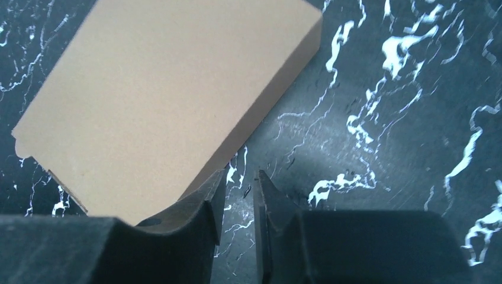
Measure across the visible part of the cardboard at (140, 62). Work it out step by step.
True size ≈ 18.8 cm
Edges: (85, 19), (242, 143)
Size in the image = √((242 - 85)² + (143 - 19)²) = 200 px
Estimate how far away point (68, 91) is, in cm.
24.0
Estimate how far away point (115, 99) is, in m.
0.229
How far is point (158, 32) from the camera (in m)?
0.223
